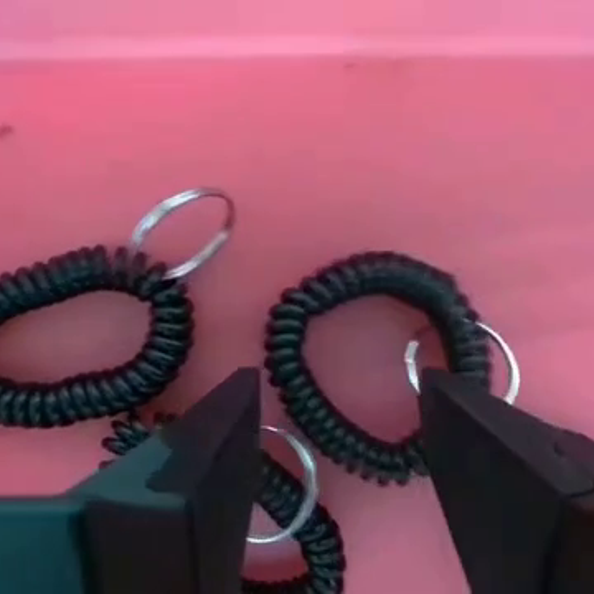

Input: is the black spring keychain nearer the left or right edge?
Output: left
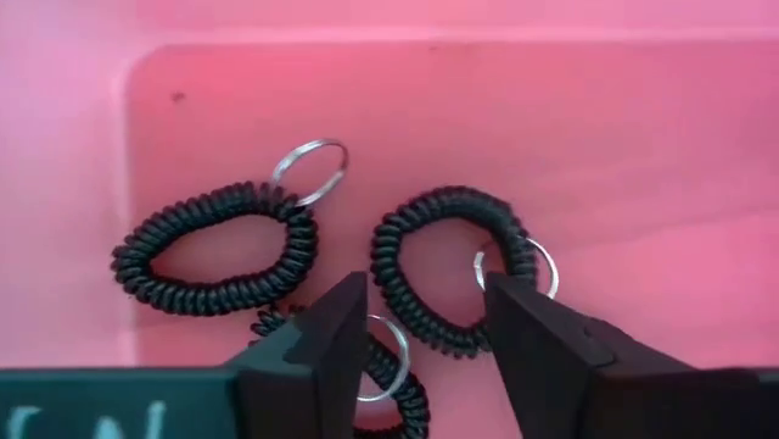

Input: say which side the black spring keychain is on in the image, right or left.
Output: left
